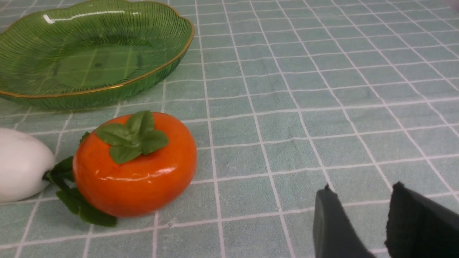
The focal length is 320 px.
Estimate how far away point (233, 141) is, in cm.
30.0
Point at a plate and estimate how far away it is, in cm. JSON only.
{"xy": [90, 52], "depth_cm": 42.2}
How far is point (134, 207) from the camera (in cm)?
21.0
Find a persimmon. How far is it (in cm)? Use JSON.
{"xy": [134, 165], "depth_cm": 21.0}
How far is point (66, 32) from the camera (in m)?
0.436
